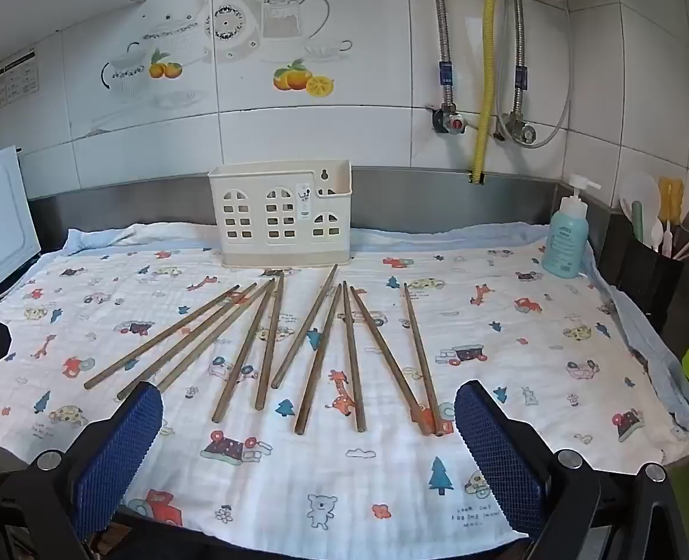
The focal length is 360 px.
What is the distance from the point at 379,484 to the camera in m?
0.23

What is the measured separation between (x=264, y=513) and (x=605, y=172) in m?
0.67

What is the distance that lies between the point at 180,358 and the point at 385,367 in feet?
0.69

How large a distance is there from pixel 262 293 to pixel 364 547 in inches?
13.16

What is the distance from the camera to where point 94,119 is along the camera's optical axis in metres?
0.52

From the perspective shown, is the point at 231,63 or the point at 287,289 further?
the point at 231,63

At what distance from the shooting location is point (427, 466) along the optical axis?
9.54 inches

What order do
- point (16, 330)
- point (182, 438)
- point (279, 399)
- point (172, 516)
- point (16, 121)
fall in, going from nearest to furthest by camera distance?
point (172, 516) < point (182, 438) < point (279, 399) < point (16, 330) < point (16, 121)

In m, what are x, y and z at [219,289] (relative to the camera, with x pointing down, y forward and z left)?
(0.013, 0.465, 0.167)

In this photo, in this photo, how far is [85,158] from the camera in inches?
22.02

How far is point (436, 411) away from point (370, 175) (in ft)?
1.39

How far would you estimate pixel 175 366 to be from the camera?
333 millimetres

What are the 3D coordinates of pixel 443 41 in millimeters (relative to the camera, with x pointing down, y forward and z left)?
(-378, 472, -169)

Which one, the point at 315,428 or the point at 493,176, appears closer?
the point at 315,428

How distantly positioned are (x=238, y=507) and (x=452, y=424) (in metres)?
0.18

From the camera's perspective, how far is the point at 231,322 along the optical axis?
400 mm

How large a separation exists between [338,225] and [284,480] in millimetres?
350

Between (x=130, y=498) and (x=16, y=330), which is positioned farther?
(x=16, y=330)

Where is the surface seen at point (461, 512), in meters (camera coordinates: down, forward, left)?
(0.161, 0.206, -0.087)

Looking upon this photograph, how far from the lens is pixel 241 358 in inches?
13.45

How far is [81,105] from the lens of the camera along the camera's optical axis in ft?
1.66

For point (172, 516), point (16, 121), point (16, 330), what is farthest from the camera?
point (16, 121)

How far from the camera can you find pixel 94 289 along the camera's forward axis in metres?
0.45
